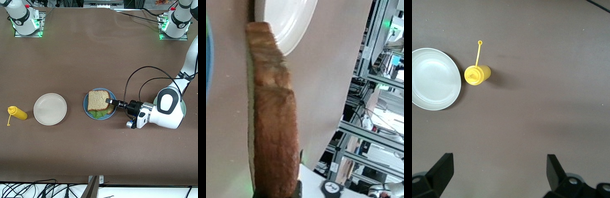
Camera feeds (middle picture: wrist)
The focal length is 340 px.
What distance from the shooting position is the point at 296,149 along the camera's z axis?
13.0cm

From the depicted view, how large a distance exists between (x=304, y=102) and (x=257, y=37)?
0.721m

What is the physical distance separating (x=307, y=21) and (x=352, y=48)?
0.798 m

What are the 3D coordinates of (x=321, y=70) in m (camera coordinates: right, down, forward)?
(0.046, -0.080, 0.955)

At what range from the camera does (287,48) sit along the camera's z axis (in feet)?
1.788

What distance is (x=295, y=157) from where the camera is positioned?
130mm

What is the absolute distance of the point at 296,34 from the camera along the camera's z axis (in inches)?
22.35

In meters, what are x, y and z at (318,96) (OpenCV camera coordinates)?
(0.039, -0.010, 1.036)

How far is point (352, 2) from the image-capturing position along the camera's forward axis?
41.10 inches

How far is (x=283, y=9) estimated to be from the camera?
0.506 metres

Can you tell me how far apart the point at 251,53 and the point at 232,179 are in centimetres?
46.6

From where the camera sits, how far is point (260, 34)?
0.169 meters

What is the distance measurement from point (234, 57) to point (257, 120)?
32.0cm

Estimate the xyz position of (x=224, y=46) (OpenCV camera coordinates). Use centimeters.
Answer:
(-9.6, -6.3, 39.9)

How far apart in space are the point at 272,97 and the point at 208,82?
9.23 inches

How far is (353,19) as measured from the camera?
1164 millimetres

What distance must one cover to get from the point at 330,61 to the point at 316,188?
372mm

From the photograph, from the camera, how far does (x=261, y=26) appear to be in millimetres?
177
